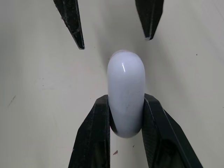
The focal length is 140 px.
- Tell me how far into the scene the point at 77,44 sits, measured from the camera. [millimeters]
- 87 millimeters
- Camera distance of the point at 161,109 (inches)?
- 2.8 inches
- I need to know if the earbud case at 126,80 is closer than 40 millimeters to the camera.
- no
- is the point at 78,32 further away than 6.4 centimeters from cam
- yes
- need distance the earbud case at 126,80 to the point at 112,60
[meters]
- 0.016 meters
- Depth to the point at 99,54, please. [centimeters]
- 19.5 centimeters
